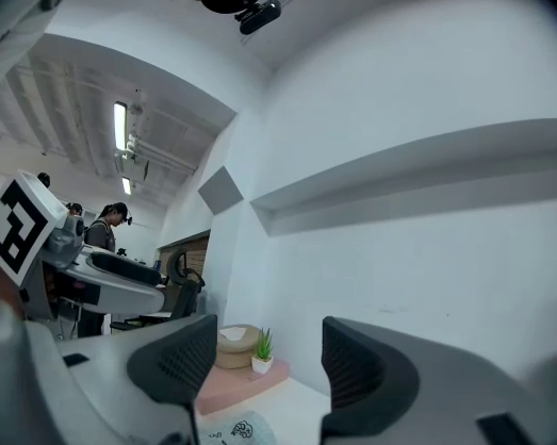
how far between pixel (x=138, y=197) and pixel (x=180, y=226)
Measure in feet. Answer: 12.1 ft
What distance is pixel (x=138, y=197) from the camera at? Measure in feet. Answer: 13.6 ft
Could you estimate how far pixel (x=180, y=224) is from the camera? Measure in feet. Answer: 7.3 ft
